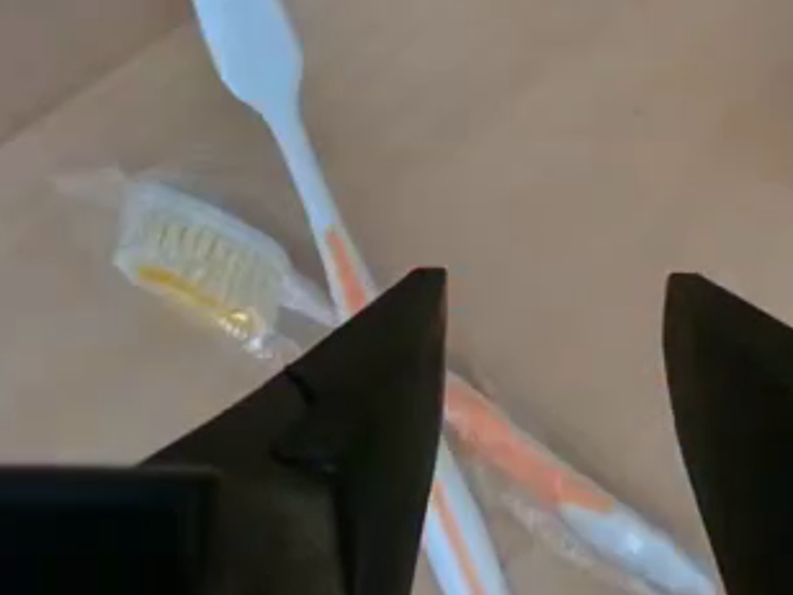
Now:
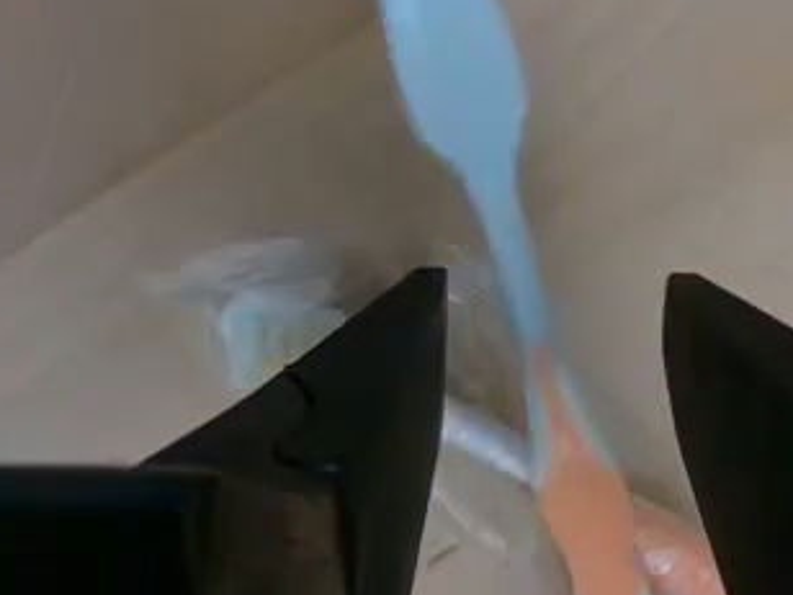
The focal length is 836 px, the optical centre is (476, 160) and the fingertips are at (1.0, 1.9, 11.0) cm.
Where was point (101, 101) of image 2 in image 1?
out of view
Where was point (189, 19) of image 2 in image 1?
[58, 10]
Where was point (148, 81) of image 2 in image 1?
[30, 55]
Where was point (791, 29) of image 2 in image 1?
[529, 5]
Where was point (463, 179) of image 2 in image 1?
[262, 117]
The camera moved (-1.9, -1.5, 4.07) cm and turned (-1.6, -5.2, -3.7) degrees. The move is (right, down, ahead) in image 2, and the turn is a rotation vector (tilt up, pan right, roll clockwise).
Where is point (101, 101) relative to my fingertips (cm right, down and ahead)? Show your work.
In image 1: out of view, so can't triangulate
Depth by eye ≈ 9.4 cm
Right of the camera = (x - centre x) × depth / focal length = (101 - 476) × 9.4 / 836 = -4.2 cm
Down from the camera = (y - centre y) × depth / focal length = (101 - 160) × 9.4 / 836 = -0.7 cm
Offset = (right, down, depth) - fingertips = (-4.2, -0.7, 9.4) - (1.0, 1.9, 11.0) = (-5.2, -2.6, -1.6) cm
If I closed now, would that point be between the fingertips? no
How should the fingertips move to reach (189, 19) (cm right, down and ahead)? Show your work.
In image 1: (58, 10)
Lens distortion: small
Corrected for the turn = (58, 10) rotated by (1.6, 5.2, 3.7) degrees = (158, -31)
Disparity in y = -31 - 19 = -50 px
Pixels from centre = -31 - 160 = -191 px
Depth = (focal length × move down - pixels from centre × move ahead) / disparity = (836 × (-1.5) - (-191) × 4.07) / (-50) = (-1254 - (-777.37)) / (-50) = -476.63 / (-50) = 9.5 cm
Right of the camera = (x - centre x) × depth / focal length = (189 - 476) × 9.5 / 836 = -3.3 cm
Down from the camera = (y - centre y) × depth / focal length = (19 - 160) × 9.5 / 836 = -1.6 cm
Offset = (right, down, depth) - fingertips = (-3.3, -1.6, 9.5) - (1.0, 1.9, 11.0) = (-4.3, -3.5, -1.5) cm
If I closed now, would that point be between the fingertips? no
